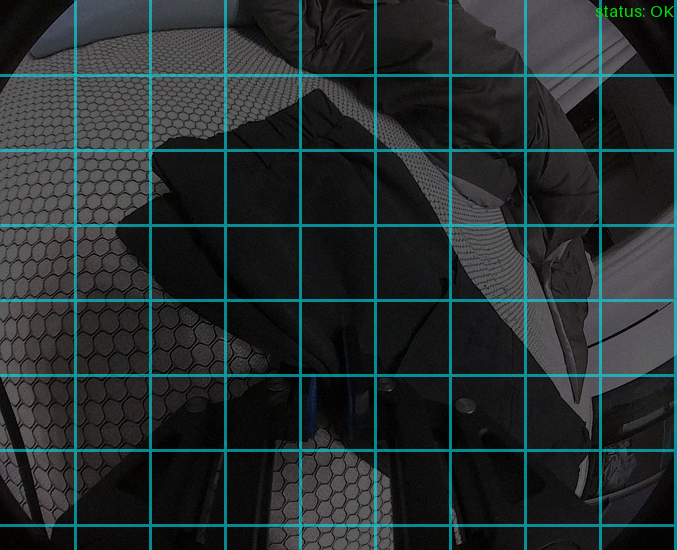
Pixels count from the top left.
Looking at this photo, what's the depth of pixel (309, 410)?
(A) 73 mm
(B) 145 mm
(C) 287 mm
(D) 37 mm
(A)
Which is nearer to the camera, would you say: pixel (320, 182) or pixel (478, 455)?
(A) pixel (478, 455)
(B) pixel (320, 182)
(A)
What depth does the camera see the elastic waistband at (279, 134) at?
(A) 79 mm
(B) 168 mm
(B)
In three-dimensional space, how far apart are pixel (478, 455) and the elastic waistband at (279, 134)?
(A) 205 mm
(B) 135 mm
(A)
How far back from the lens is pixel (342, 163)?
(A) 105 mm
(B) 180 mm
(B)
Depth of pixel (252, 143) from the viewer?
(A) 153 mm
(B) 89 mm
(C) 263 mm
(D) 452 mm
(A)
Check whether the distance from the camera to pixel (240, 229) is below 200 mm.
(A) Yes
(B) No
(A)
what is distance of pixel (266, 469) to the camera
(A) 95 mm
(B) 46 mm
(B)
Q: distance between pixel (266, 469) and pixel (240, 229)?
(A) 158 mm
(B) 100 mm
(B)
